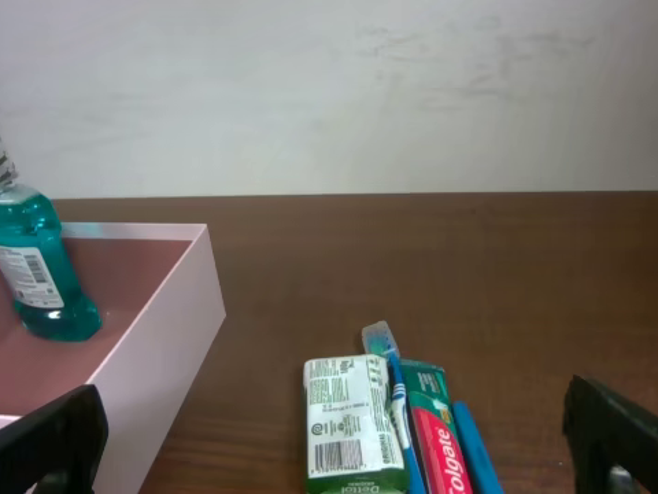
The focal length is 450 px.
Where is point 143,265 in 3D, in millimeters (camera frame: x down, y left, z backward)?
(16, 160, -378)

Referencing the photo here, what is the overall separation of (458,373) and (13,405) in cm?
32.8

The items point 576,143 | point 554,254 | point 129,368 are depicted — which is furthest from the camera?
point 576,143

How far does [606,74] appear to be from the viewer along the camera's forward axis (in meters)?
0.529

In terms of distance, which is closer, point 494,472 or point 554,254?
point 494,472

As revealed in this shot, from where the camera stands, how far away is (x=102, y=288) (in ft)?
1.305

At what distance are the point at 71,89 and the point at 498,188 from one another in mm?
598

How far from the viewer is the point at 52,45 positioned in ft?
1.855

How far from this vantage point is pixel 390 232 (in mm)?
530

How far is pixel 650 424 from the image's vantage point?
7.1 cm

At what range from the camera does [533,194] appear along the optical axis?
0.606 m

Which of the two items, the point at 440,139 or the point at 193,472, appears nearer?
the point at 193,472

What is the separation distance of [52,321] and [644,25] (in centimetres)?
67.4

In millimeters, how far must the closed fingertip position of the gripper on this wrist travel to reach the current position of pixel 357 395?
190

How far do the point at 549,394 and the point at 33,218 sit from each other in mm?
386

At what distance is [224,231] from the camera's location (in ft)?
1.804

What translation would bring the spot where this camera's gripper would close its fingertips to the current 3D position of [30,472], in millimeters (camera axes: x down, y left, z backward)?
(2, 46, 24)

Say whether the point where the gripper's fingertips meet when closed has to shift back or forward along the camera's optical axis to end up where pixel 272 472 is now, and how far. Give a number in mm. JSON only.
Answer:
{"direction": "back", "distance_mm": 35}

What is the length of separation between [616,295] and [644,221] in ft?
0.588

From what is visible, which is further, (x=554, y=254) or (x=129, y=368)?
(x=554, y=254)

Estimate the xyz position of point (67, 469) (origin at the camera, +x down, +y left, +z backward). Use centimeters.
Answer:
(4.2, 4.9, -8.1)

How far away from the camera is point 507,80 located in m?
0.541

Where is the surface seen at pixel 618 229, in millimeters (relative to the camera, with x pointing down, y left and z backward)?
(-19, -328, -508)

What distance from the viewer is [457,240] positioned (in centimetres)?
50.3

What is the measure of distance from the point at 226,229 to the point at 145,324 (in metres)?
0.302

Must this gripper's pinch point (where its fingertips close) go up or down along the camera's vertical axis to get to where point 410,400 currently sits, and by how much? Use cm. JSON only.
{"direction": "down", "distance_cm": 6.5}

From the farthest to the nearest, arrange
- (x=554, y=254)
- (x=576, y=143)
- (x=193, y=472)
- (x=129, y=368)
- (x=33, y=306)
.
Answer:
(x=576, y=143) → (x=554, y=254) → (x=33, y=306) → (x=193, y=472) → (x=129, y=368)
